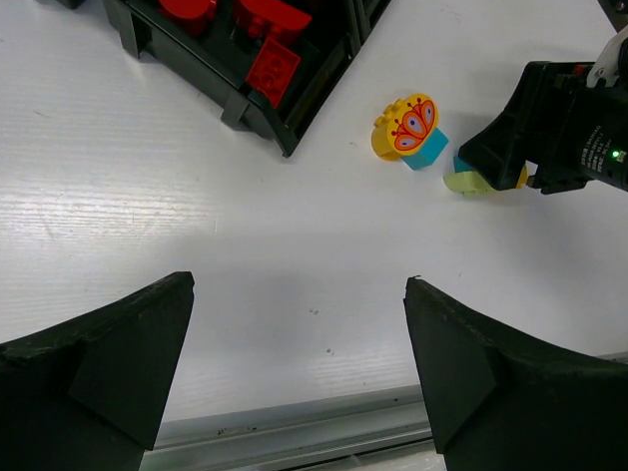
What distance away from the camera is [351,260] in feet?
1.216

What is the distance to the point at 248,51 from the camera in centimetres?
33.6

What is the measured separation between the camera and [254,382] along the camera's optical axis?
0.341 metres

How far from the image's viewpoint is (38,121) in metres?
0.289

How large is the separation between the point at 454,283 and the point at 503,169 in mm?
134

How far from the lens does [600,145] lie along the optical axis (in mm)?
271

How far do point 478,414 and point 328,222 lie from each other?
28.7cm

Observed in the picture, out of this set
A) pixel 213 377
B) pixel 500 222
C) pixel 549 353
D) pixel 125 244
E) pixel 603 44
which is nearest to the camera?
pixel 549 353

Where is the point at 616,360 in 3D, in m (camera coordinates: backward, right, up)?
(-0.490, 0.383, -0.159)

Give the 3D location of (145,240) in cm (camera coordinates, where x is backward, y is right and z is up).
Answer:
(-31.2, -13.5, -0.4)

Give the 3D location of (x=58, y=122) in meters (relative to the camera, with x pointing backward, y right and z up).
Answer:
(-0.293, -0.193, 0.086)

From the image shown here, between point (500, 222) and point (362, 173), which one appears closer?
point (362, 173)

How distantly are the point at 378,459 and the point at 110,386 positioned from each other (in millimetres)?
360

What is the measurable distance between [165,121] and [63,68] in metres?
0.080

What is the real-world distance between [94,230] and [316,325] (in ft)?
0.663

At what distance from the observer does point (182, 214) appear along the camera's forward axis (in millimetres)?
322

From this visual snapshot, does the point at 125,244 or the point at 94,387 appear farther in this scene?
the point at 125,244

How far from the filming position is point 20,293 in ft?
0.935

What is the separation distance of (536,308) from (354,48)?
1.137 feet

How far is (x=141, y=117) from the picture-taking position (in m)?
0.312

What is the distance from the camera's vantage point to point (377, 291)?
379 mm

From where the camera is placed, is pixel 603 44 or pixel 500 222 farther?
pixel 603 44

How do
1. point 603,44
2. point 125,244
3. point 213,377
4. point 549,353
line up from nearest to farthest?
point 549,353 < point 125,244 < point 213,377 < point 603,44
